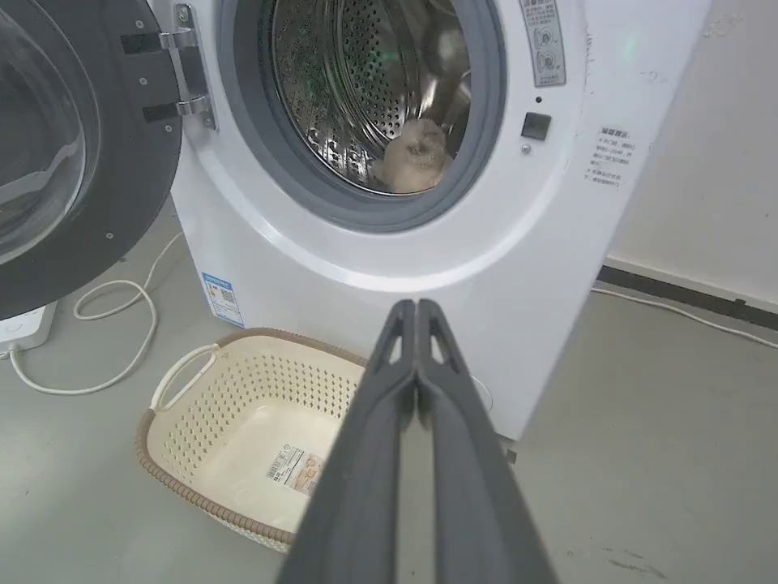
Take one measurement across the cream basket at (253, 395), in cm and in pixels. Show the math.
Physical size ≈ 25.1 cm
Opposite edges: (203, 509), (282, 332)
Size in the image = √((282 - 203)² + (509 - 332)²) = 194 px
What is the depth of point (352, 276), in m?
0.56
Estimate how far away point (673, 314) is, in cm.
90.9
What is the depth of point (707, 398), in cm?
73.0
